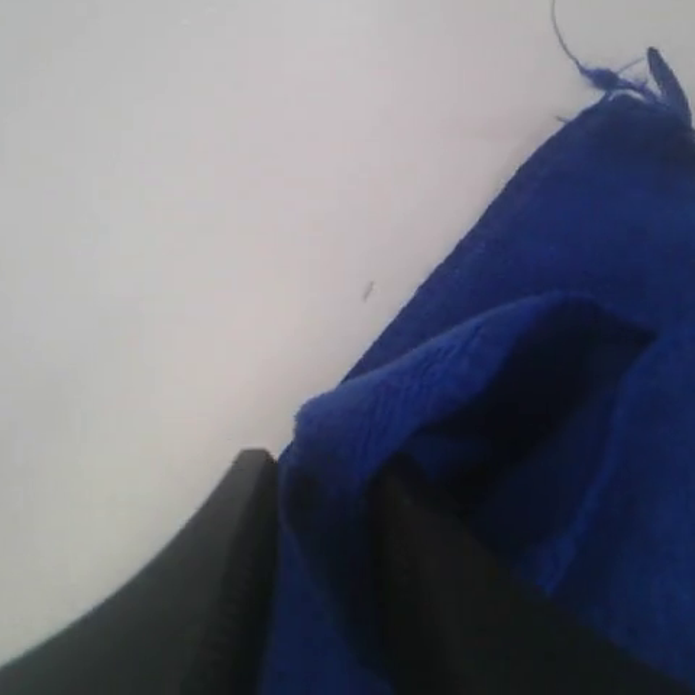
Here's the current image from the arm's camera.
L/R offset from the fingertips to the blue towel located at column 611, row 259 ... right by 0.069 m
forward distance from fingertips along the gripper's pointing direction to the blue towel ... 0.061 m
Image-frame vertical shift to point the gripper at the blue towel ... up
